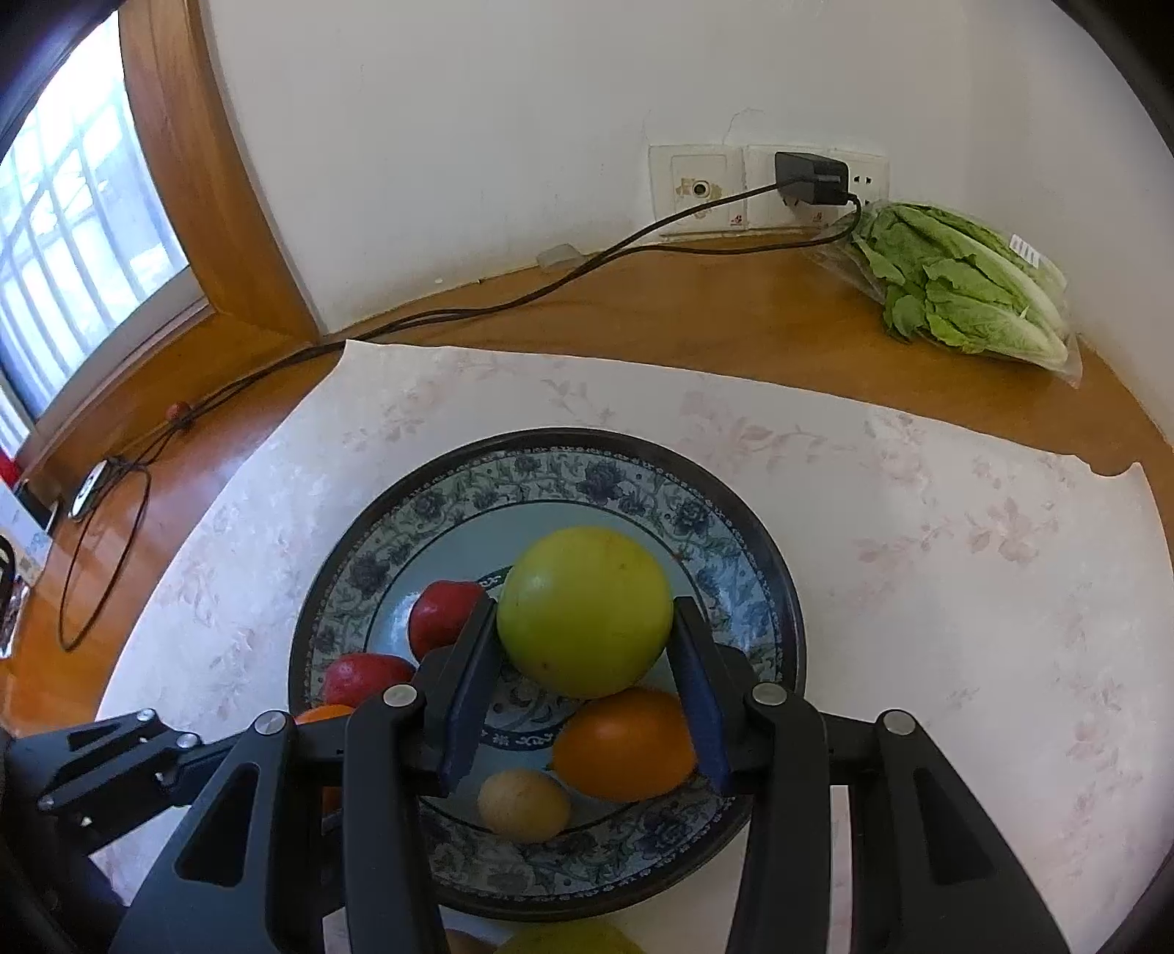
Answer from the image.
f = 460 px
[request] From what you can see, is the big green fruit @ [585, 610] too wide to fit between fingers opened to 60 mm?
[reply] no
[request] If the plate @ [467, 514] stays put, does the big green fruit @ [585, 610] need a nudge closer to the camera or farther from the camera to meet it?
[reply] farther
